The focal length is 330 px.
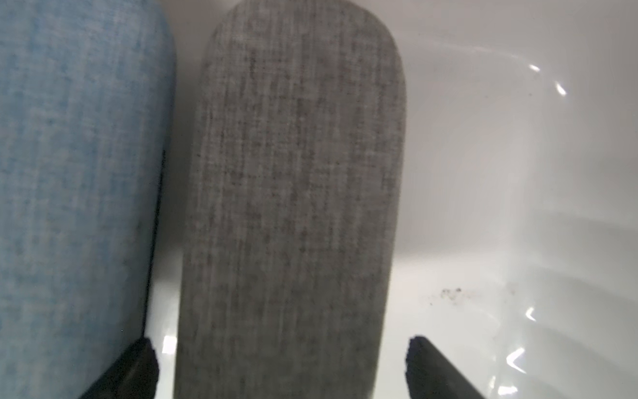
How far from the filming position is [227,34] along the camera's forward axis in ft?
0.251

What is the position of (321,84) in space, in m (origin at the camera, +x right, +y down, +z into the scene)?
(0.000, -0.027, 0.081)

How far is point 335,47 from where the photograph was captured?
8.1 centimetres

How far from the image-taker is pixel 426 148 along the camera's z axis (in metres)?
0.123

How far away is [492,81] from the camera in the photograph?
121mm

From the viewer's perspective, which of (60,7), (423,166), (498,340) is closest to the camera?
(60,7)

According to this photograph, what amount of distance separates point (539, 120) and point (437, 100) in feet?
0.140

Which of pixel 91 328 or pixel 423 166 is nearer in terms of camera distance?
pixel 91 328

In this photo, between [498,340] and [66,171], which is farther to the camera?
[498,340]

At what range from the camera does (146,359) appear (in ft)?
0.300

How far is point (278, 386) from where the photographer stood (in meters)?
0.089

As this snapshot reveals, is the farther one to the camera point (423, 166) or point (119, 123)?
point (423, 166)

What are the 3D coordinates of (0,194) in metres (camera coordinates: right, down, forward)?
(-0.073, -0.001, 0.067)

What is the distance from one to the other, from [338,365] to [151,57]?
9.2cm

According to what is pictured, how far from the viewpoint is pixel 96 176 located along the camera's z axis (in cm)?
7.3

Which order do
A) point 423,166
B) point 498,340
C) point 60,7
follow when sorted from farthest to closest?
point 498,340, point 423,166, point 60,7

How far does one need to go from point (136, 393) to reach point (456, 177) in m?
0.122

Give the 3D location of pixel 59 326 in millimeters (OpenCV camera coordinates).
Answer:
(-62, 28, 73)

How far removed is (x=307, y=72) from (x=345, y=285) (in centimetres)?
5.2

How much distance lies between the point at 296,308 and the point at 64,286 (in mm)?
56

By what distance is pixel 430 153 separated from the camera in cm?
12.4

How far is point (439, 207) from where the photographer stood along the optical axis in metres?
0.130
